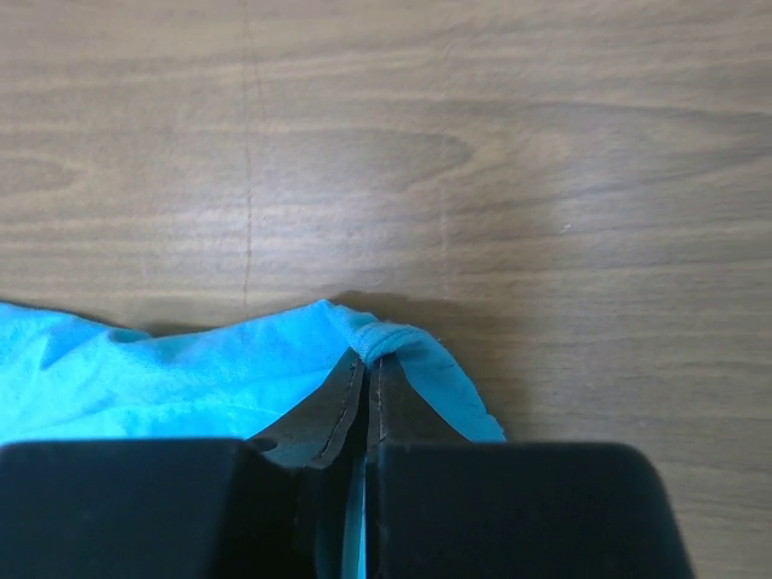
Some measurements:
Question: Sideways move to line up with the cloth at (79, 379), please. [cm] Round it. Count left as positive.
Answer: 12

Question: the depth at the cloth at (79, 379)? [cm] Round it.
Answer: 19

